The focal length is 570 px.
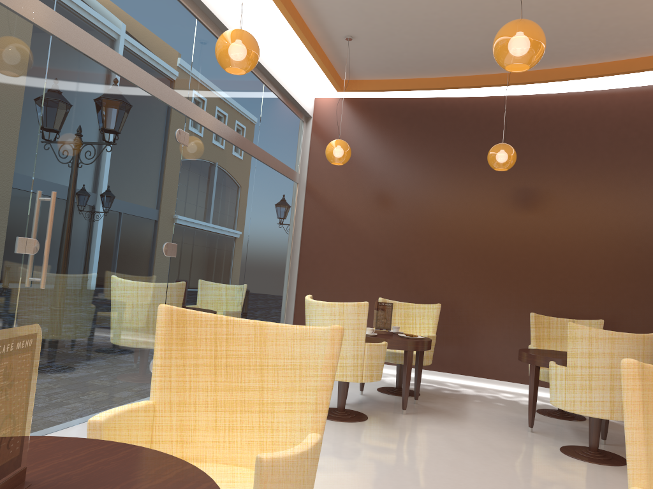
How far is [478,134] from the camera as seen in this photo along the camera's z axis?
753 centimetres

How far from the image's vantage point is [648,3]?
17.3ft

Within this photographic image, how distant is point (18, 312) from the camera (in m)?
3.36

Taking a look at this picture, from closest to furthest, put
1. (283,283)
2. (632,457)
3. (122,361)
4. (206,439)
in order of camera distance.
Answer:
(632,457) → (206,439) → (122,361) → (283,283)

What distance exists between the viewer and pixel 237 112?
19.7 feet

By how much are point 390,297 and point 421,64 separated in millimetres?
3080

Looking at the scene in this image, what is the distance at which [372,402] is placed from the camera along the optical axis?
5.61 m

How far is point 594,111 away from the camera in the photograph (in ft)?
22.8

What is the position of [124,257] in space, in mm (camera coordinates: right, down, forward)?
(-1540, 99, 4302)

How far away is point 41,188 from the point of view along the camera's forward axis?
11.4 ft

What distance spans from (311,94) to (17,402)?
24.3 ft

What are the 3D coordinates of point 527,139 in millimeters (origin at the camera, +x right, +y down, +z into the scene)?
(2593, -1360, 7289)

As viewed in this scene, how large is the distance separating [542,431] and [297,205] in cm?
446

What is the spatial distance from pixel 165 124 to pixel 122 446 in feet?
12.0

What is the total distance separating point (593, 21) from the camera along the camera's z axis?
570 centimetres

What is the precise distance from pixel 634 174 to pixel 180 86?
5230 millimetres

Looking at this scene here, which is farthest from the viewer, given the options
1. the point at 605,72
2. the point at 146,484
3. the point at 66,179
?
the point at 605,72

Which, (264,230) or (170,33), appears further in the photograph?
(264,230)

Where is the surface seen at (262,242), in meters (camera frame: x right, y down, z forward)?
(-0.79, -0.03, 6.96)

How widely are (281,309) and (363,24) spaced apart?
12.5 feet

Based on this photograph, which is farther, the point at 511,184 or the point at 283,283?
the point at 283,283

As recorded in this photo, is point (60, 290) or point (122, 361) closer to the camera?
point (60, 290)

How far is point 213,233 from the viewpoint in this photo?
18.7ft
